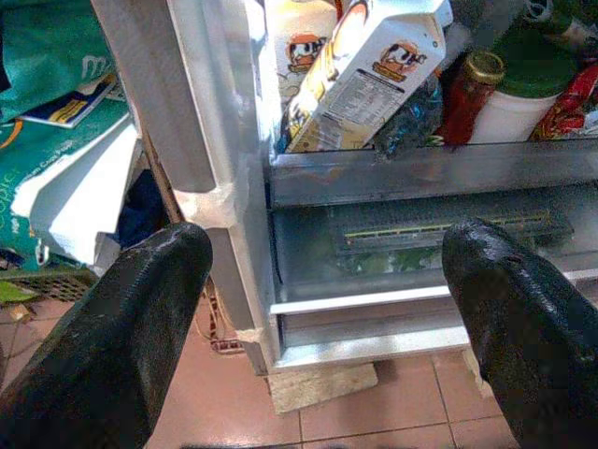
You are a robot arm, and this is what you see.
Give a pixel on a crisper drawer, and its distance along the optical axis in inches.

421,238, 19 inches

